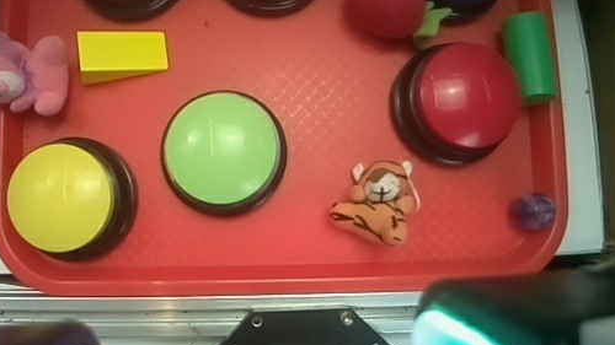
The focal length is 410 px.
(1) If the tiger were slid to the green button, which way would it move in the image, down or up?
Solution: up
(2) What horizontal direction, left or right, takes the tiger to the green button in this picture?
Solution: left
(3) in the photo, does the green button have to go down or up to get to the red tray at (298, 264)?
Solution: down
(4) Looking at the gripper camera image, is the tiger wider than 10 cm?
Solution: no
